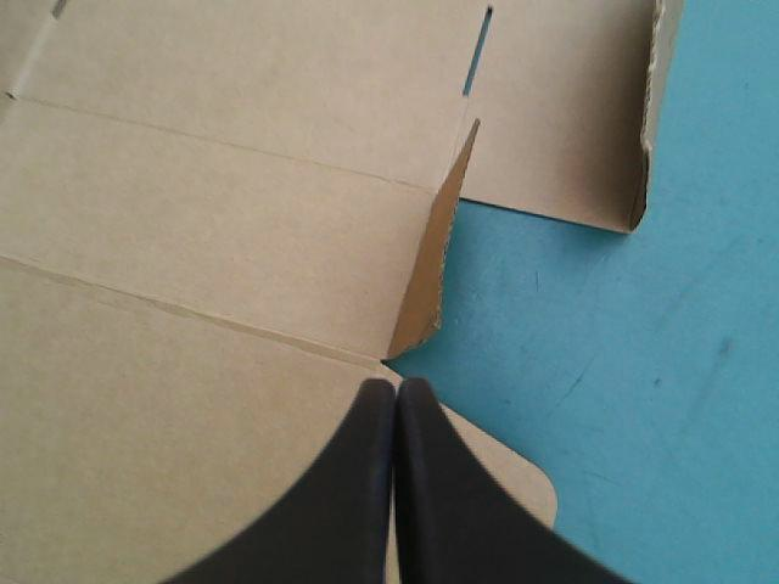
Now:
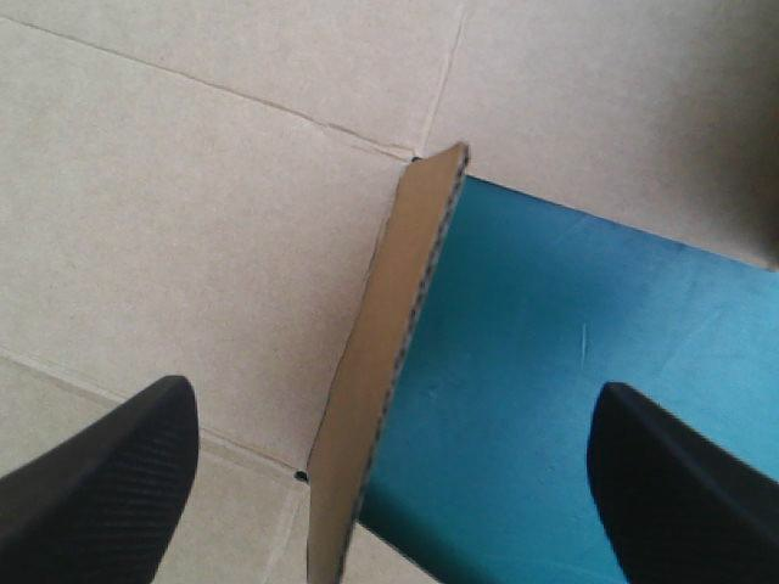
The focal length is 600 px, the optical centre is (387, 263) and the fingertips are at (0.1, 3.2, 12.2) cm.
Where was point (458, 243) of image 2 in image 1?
[463, 235]
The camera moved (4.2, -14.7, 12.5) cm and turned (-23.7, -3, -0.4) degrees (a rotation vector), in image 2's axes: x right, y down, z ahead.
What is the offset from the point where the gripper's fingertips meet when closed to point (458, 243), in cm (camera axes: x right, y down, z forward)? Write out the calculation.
In image 1: (463, 235)
Lens distortion: small
Corrected for the turn = (463, 235) rotated by (23.7, 3, 0.4) degrees = (507, -35)
Disparity in y = -35 - 243 = -278 px
Pixels from centre = -35 - 263 = -298 px
Depth = (focal length * move down - pixels from centre * move ahead) / disparity = (600 * (-14.7) - (-298) * 12.5) / (-278) = (-8820 - (-3725)) / (-278) = -5095 / (-278) = 18.3 cm
Right of the camera = (x - centre x) * depth / focal length = (458 - 387) * 18.3 / 600 = 2.2 cm
Down from the camera = (y - centre y) * depth / focal length = (243 - 263) * 18.3 / 600 = -0.6 cm
From the fingertips = (right, down, depth) - fingertips = (2.2, -0.6, 18.3) - (0.1, 3.2, 12.2) = (2.1, -3.8, 6.1) cm
Between the fingers? no
